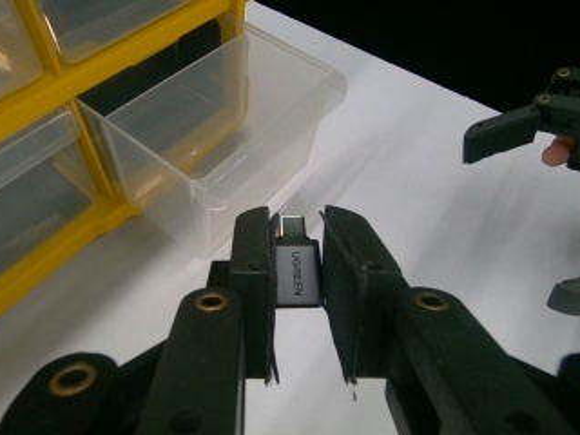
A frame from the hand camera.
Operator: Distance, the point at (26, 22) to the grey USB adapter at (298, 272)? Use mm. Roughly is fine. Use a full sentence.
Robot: Taking depth into account, the point at (26, 22) and the grey USB adapter at (298, 272) are 163 millimeters apart.
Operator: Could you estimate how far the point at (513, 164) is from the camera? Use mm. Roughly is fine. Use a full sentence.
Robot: The camera sees the point at (513, 164) at a depth of 352 millimeters.
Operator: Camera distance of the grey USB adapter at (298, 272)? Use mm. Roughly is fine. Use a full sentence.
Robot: The grey USB adapter at (298, 272) sits 91 millimeters from the camera.
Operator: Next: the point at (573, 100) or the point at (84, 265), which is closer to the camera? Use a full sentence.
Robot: Between the point at (573, 100) and the point at (84, 265), the one closer to the camera is the point at (573, 100).
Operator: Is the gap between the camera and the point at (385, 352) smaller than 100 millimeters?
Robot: Yes.
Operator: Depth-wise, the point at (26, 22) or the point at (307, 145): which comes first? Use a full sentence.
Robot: Depth-wise, of the point at (26, 22) and the point at (307, 145), the nearer is the point at (26, 22).
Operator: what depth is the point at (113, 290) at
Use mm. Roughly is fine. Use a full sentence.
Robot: The distance between the camera and the point at (113, 290) comes out to 243 millimeters.
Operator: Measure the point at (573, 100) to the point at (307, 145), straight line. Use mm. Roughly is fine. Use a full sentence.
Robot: In the real scene, the point at (573, 100) and the point at (307, 145) are separated by 148 millimeters, point to point.
